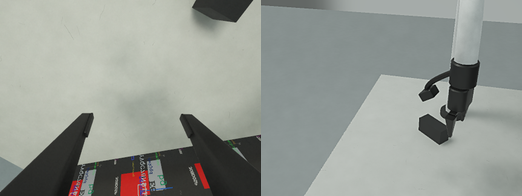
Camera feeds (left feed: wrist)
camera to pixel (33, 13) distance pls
About 7.3 inches.

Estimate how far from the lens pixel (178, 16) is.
About 7.5 inches.

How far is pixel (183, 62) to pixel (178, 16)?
About 3.1 inches.

